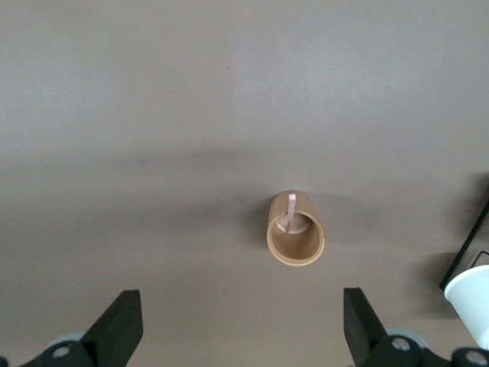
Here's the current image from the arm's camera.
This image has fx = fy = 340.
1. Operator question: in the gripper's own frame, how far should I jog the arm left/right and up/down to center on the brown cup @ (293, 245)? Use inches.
Right by 2.1 inches, down by 3.8 inches
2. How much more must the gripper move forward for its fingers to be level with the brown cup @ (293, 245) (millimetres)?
About 341 millimetres
